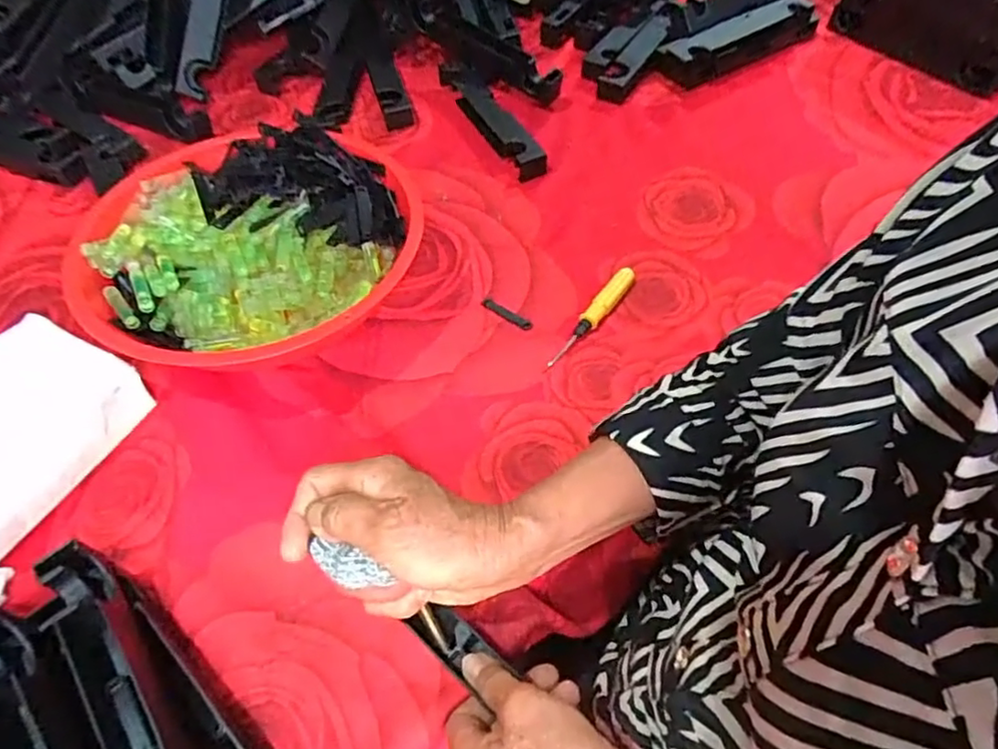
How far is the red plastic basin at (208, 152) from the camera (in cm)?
48.8
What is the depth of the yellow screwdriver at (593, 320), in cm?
49.7
